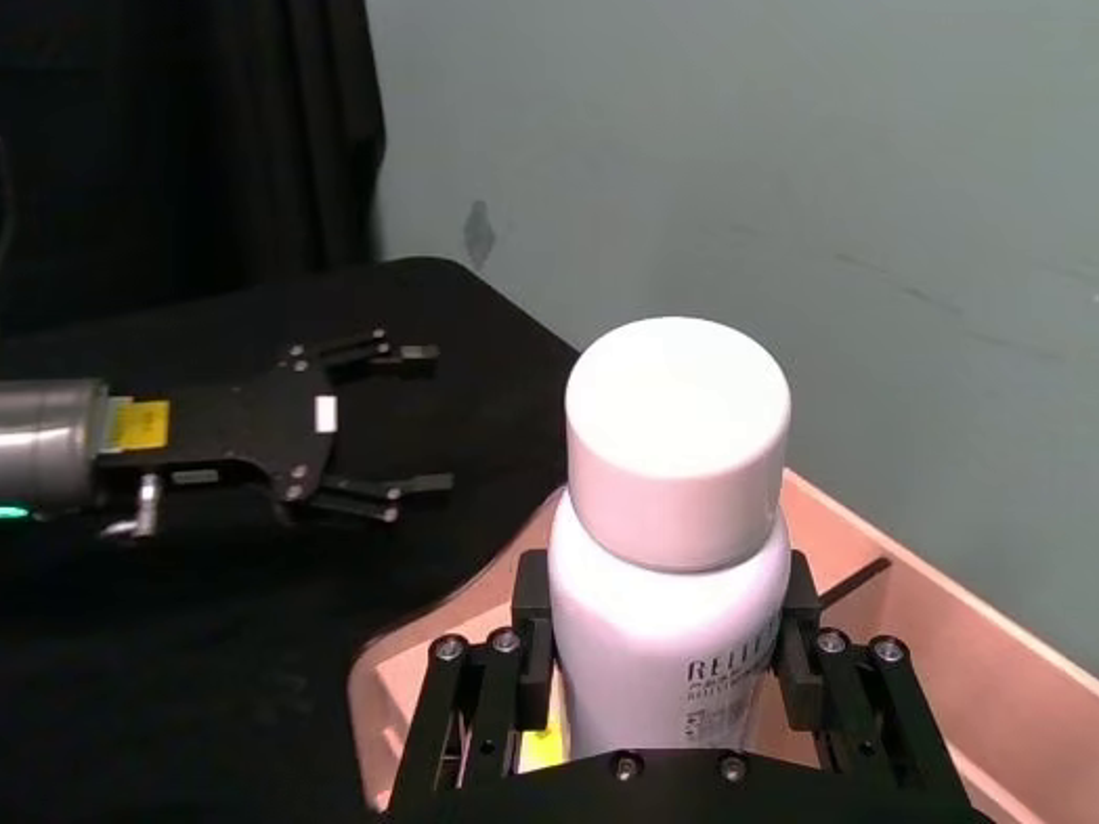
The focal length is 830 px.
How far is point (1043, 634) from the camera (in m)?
0.427
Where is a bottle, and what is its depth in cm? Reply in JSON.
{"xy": [667, 535], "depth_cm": 11.8}
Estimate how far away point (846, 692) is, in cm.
13.2
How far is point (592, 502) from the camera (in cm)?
12.1
